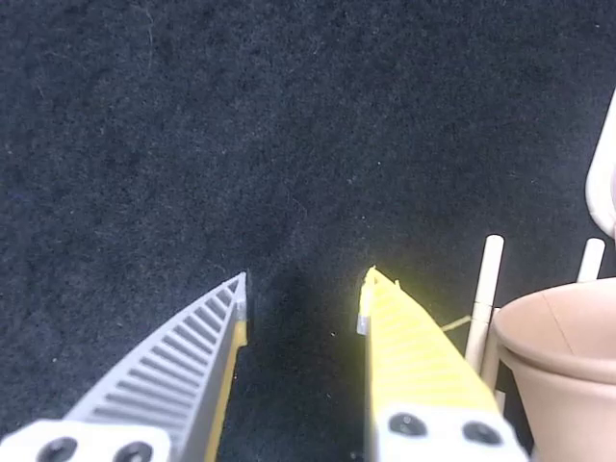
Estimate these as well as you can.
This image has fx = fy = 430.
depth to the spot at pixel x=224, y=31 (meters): 0.161
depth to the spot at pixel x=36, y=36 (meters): 0.154
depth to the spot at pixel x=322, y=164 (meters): 0.160
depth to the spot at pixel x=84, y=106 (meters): 0.154
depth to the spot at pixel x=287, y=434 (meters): 0.151
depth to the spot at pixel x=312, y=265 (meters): 0.156
